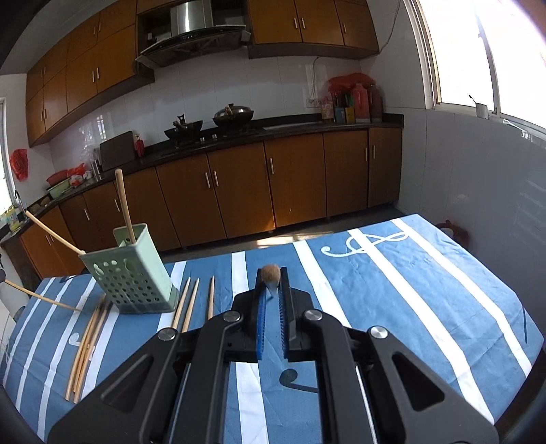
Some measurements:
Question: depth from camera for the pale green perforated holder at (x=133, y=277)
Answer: 26.2 centimeters

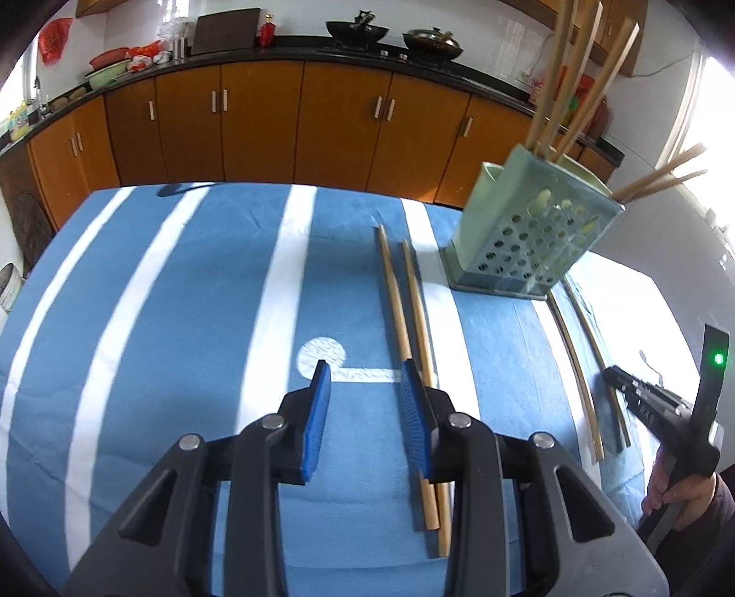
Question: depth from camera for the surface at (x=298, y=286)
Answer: 22.1 centimeters

